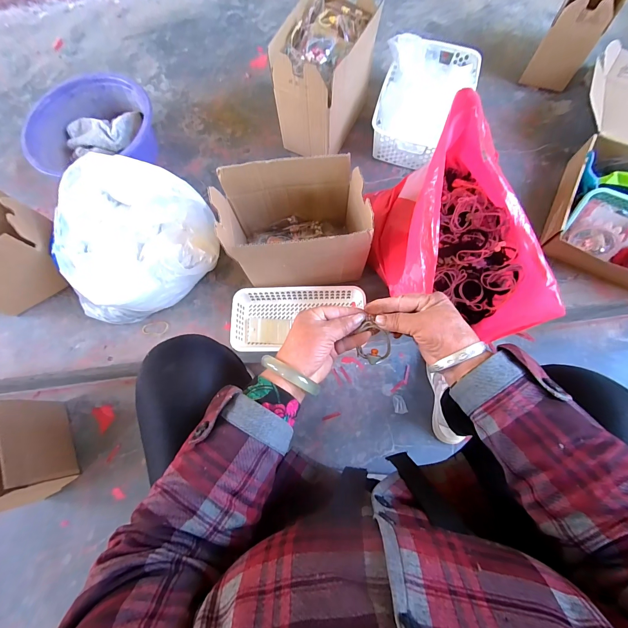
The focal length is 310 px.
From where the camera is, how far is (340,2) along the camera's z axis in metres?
0.623

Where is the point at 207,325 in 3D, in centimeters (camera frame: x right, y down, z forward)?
(-22.9, 2.4, 66.4)

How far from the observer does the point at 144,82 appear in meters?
0.864

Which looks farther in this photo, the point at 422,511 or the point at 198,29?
the point at 198,29

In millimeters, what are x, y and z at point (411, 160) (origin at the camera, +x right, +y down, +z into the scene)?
(226, -357, 716)

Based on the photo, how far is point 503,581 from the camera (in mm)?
206

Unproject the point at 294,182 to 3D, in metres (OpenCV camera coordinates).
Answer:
(-0.034, -0.233, 0.547)

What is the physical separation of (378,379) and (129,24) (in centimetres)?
128.8

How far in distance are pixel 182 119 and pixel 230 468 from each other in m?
0.888

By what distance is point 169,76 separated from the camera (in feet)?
2.830

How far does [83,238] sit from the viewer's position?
58.8cm

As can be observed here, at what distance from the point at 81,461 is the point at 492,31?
1638mm

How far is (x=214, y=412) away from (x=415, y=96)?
769mm

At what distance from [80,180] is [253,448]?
23.01 inches

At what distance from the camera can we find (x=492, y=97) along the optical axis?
798 millimetres

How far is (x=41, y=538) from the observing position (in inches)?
29.57

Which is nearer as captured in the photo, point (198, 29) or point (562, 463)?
point (562, 463)

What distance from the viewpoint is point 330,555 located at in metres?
0.218

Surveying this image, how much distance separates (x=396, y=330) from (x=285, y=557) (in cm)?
23.1

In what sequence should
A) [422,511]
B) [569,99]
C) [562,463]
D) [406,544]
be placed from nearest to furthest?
[406,544]
[562,463]
[422,511]
[569,99]

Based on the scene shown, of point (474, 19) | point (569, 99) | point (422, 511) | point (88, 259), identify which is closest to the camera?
point (422, 511)

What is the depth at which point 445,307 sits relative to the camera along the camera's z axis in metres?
0.332

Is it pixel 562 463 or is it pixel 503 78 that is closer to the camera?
pixel 562 463
